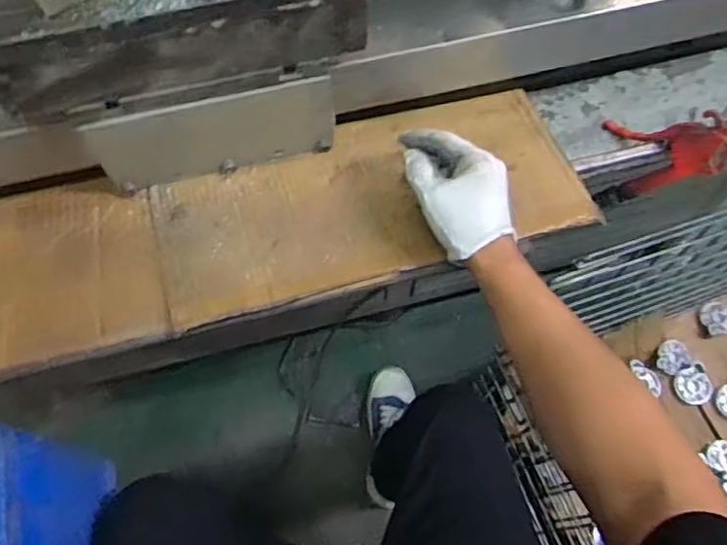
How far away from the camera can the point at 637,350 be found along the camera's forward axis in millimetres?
1192

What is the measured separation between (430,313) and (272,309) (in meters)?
0.916

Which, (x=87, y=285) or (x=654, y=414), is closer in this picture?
(x=654, y=414)

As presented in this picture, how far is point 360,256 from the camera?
1.866 ft

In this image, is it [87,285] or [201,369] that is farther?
[201,369]

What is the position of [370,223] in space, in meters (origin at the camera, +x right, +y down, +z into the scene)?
(0.007, -0.045, 0.591)

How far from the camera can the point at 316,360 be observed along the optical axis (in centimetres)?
130.4

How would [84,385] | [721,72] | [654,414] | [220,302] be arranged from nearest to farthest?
[654,414] → [220,302] → [721,72] → [84,385]

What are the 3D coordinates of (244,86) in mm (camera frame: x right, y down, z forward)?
(-100, -156, 540)

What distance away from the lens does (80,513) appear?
71.5 cm

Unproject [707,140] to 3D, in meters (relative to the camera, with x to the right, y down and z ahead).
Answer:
(0.351, -0.135, 0.645)

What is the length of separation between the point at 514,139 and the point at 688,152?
18.8cm

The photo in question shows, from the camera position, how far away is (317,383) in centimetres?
130.5

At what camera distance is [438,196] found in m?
0.528

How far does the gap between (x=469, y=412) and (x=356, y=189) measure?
358 mm

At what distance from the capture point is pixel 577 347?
0.486 metres

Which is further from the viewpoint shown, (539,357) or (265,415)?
(265,415)

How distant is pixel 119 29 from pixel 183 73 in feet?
0.220

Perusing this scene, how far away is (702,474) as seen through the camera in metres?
0.429

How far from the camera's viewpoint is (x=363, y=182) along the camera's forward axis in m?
0.623

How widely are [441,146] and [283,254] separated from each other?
16.9 cm

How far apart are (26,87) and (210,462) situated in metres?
0.937

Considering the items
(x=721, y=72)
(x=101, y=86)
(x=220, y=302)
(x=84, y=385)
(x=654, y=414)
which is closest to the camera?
(x=654, y=414)
